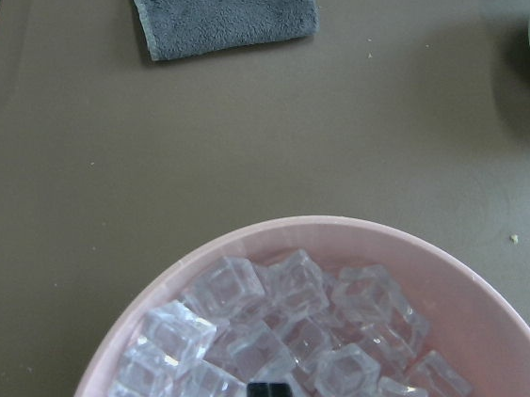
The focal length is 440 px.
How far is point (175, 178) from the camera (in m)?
0.28
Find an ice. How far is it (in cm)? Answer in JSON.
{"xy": [347, 373], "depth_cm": 20.5}
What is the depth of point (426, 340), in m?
0.22
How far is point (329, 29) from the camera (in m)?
0.32
